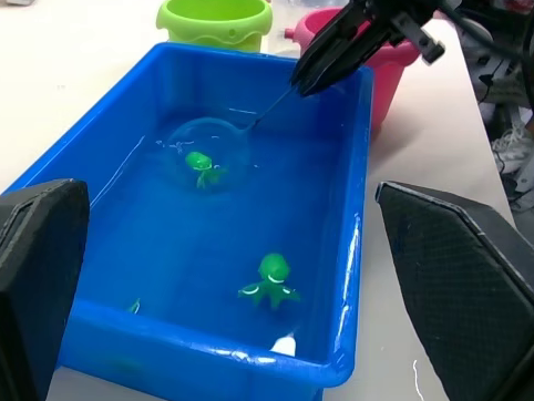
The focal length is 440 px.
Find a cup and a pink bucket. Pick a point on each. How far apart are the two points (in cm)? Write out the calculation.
Cup: pixel (235, 8), depth ≈ 45.4 cm
Pink bucket: pixel (390, 76), depth ≈ 33.2 cm
Difference across the image ≈ 15.8 cm
Depth difference = 45.4 - 33.2 = 12.2 cm
Straight-line distance = √(difference across the image² + depth difference²) = √(15.8² + 12.2²) = 20.0 cm
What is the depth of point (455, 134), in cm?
40.8
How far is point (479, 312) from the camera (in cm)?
6.5
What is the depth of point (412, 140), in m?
0.400
